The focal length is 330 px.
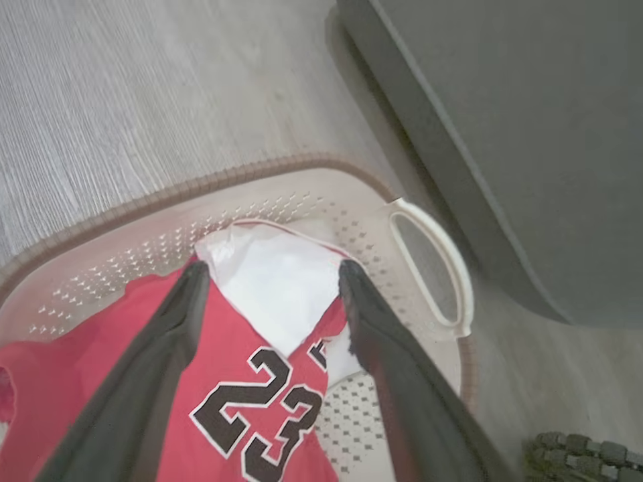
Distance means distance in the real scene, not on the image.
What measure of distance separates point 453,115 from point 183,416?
14.55 inches

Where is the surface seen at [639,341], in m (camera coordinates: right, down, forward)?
(0.586, 0.187, 0.643)

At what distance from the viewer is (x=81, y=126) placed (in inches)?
12.31

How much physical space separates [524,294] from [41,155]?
0.541 m

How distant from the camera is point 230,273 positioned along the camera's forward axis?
24.9 cm

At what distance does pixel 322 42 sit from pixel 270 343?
44.0cm

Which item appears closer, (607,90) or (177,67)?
(607,90)

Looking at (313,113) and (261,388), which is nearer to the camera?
(261,388)

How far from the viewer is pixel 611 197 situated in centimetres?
28.5

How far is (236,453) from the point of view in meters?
0.227

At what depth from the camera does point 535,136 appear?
30.5cm

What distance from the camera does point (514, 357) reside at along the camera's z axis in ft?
1.642

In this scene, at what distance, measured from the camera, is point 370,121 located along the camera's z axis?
48.0 centimetres

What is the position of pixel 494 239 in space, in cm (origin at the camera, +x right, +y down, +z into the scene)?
(19.3, -0.2, 38.8)

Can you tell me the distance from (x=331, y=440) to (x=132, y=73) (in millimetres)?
431

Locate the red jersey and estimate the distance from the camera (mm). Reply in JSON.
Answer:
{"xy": [232, 335], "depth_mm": 243}

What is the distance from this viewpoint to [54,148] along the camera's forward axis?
11.69 inches
